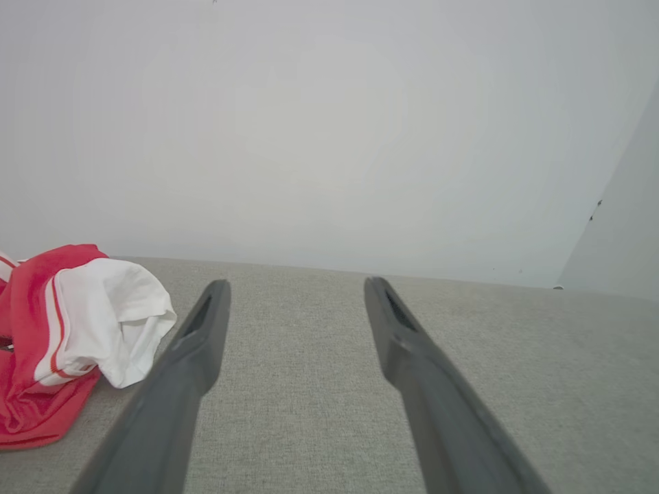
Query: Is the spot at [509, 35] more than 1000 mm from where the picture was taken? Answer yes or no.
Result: no
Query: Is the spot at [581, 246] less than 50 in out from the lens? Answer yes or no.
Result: yes
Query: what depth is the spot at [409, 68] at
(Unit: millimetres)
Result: Depth: 524 mm.
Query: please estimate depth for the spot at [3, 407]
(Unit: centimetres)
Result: The camera is 17.5 cm from the spot at [3, 407].
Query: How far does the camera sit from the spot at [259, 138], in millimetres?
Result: 525 mm or so.
